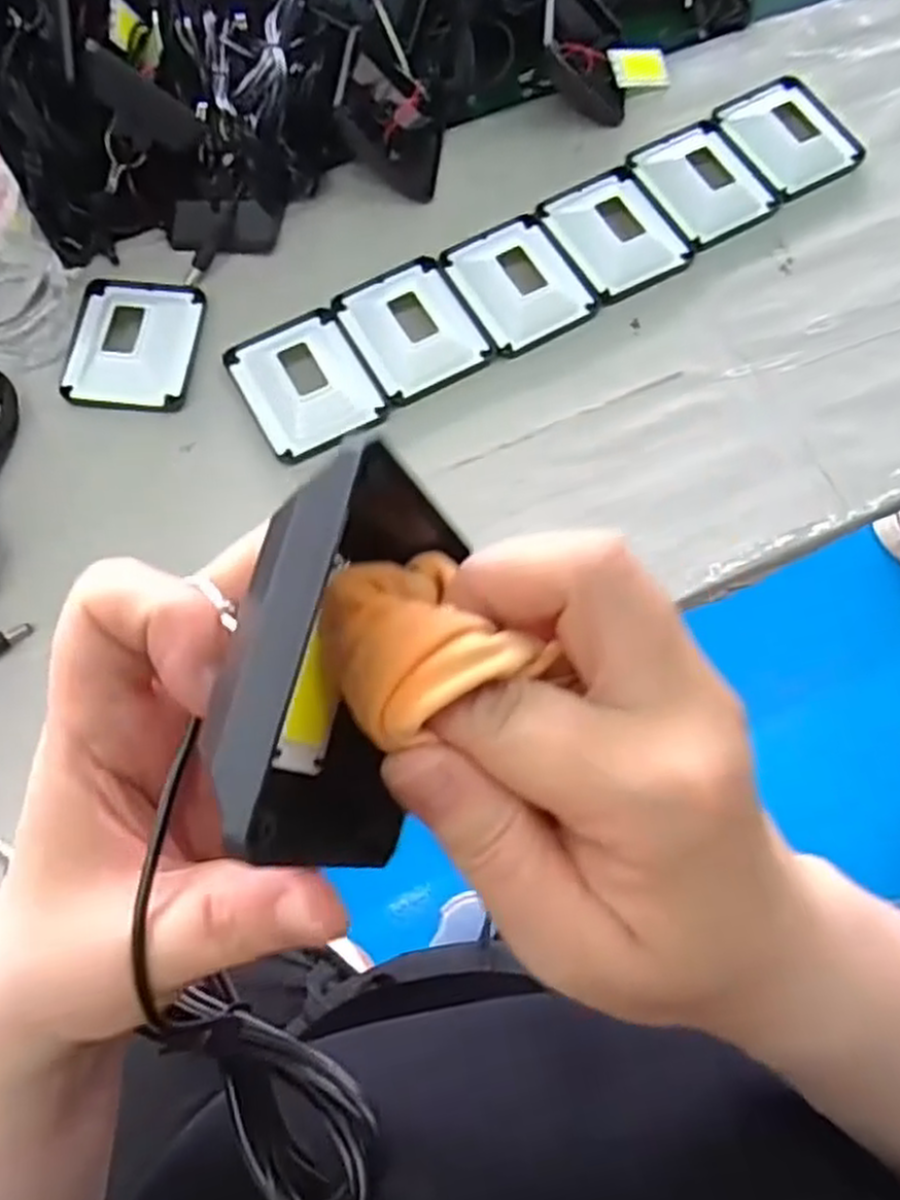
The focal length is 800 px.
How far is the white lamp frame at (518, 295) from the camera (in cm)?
46.1
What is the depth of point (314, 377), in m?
0.431
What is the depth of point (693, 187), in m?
0.478
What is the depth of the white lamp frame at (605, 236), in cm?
47.3
